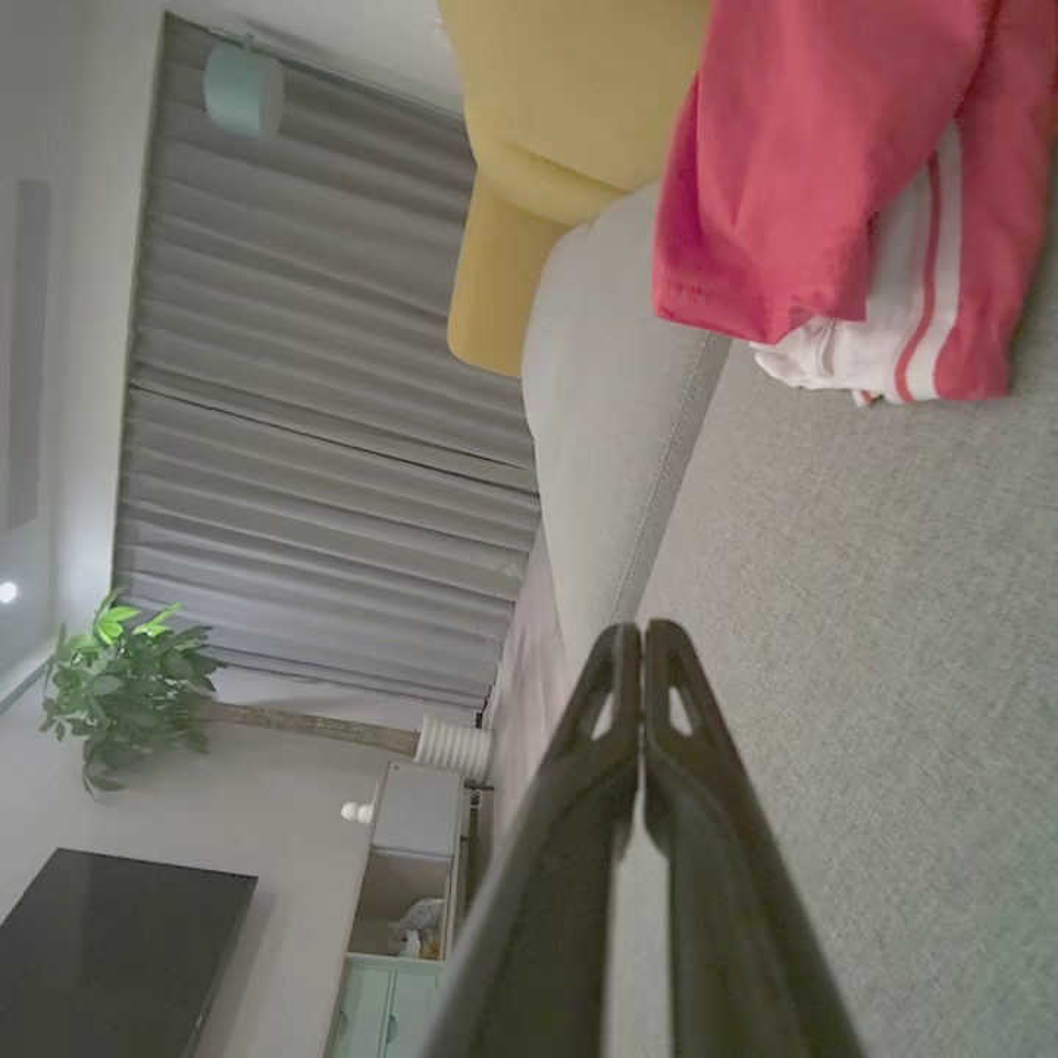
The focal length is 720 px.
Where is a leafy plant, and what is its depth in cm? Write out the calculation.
Pixel: (128, 673)
Opposite edges: (112, 789), (141, 623)
Size in the image = sqrt((141 - 112)^2 + (789 - 623)^2) = 169 px
Physical size: about 71.5 cm
Depth = focal length * physical size / size in the image = 720 * 71.5 / 169 = 304.6 cm
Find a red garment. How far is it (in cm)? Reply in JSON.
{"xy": [833, 85], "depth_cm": 18.9}
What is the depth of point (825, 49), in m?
0.20
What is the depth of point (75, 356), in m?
3.23
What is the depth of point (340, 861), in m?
3.01
